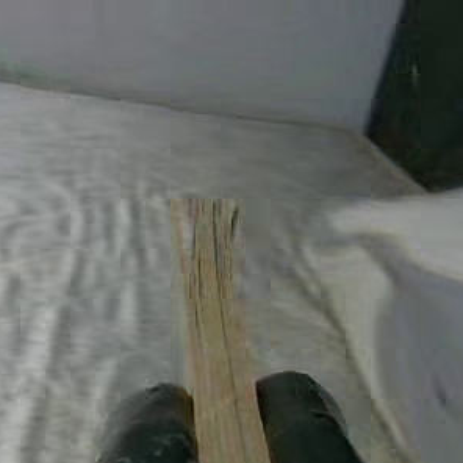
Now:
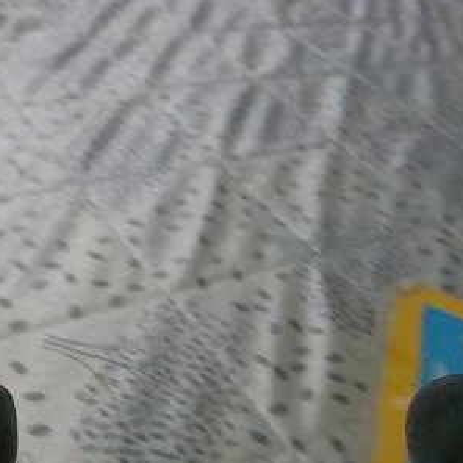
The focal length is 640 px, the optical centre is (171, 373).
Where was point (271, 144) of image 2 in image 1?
out of view
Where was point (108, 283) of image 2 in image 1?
out of view
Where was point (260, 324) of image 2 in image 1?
out of view
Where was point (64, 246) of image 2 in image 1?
out of view
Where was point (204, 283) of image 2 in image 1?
out of view
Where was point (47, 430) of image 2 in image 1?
out of view
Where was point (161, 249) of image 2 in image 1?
out of view
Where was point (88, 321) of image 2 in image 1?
out of view
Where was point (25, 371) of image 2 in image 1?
out of view
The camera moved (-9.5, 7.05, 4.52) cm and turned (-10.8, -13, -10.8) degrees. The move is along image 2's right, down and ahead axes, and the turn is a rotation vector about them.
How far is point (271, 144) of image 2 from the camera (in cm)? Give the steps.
In image 1: out of view, so can't triangulate
Depth ≈ 43.7 cm
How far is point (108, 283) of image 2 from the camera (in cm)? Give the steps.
In image 1: out of view, so can't triangulate
Depth ≈ 31.8 cm
